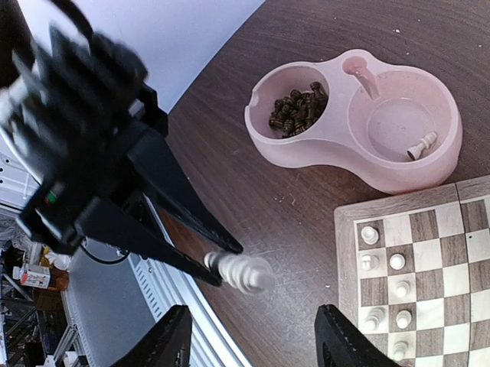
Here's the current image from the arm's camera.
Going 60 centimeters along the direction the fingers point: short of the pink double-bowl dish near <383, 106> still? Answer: no
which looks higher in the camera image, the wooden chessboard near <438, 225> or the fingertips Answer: In the camera image, the wooden chessboard near <438, 225> appears higher than the fingertips.
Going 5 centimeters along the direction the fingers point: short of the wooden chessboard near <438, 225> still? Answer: yes
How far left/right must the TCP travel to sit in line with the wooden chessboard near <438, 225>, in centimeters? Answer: The left/right displacement of the wooden chessboard near <438, 225> relative to the tool tip is 19 centimeters right.
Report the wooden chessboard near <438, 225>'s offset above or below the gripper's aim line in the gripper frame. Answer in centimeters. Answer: The up/down offset of the wooden chessboard near <438, 225> from the tool axis, in the tool frame, is 4 centimeters down.
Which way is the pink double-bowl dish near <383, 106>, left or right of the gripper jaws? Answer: With respect to the fingers, the pink double-bowl dish near <383, 106> is located on the right.
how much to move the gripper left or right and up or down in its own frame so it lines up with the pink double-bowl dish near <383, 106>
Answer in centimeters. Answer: In gripper coordinates, pointing the fingers straight at the pink double-bowl dish near <383, 106> calls for a shift of 17 centimeters right and 6 centimeters up.
